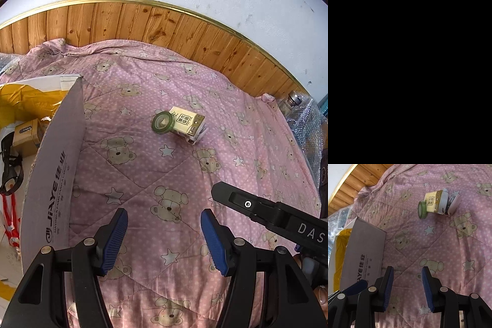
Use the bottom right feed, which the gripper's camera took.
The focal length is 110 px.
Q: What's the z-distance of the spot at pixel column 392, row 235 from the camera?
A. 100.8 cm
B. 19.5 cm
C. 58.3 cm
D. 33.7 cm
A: D
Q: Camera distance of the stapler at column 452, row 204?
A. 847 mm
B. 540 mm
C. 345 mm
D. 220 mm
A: D
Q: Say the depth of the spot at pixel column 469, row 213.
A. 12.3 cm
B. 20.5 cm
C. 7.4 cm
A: B
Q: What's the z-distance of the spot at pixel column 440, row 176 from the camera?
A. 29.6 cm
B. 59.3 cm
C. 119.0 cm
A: A
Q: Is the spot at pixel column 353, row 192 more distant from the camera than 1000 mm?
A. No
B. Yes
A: A
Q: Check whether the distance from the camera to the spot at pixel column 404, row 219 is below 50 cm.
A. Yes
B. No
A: A
